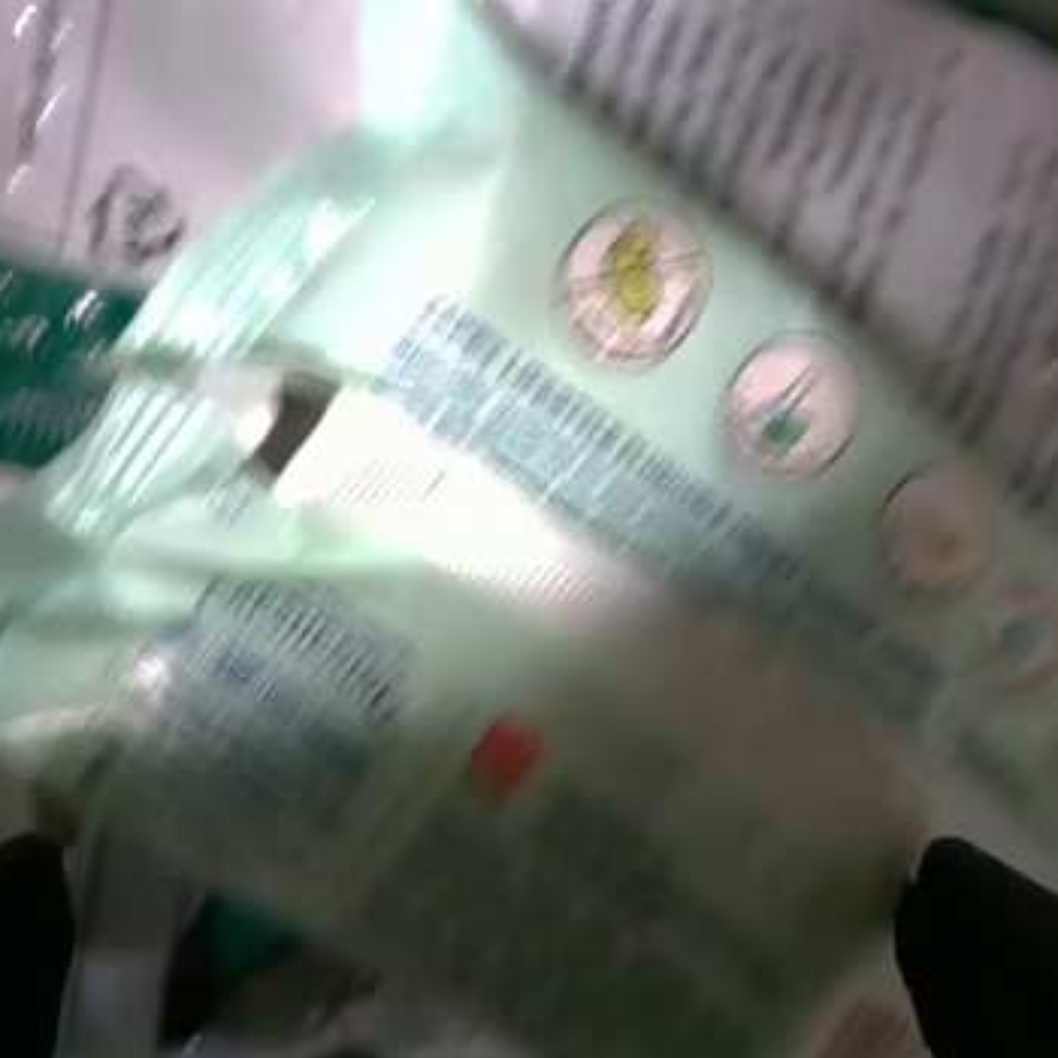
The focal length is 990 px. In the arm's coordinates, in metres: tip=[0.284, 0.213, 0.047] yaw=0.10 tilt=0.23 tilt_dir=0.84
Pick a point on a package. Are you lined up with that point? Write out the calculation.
Package: pixel (509, 615)
Spot straight below the gripper: (469, 892)
Gap right in the image ≈ 0.004 m
Gap up in the image ≈ 0.028 m
Image right, in the arm's axes = (cos(yaw), sin(yaw)) = (cos(0.10), sin(0.10)) = (0.995, 0.100)
Image up, in the arm's axes = (-sin(yaw), cos(yaw)) = (-0.100, 0.995)
Move = gap right × image right + gap up × image up = 0.004 × (0.995, 0.100) + 0.028 × (-0.100, 0.995) = (0.001, 0.028) m
Goal = tip + move = (0.284, 0.213) + (0.001, 0.028) = (0.285, 0.241) m
Distance to move = √(0.001² + 0.028²) = 0.028 m
Lined up (within 0.02 m)? 0.028 ≥ 0.02, so no
